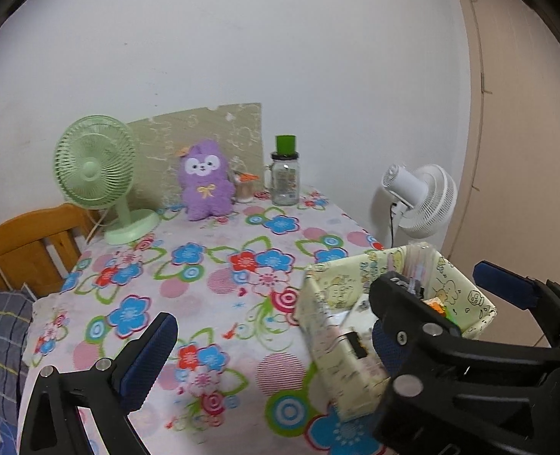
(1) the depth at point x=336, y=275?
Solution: approximately 262 millimeters
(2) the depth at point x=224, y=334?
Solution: approximately 281 millimeters
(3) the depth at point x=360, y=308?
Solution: approximately 251 millimeters
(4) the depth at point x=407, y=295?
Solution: approximately 81 millimeters
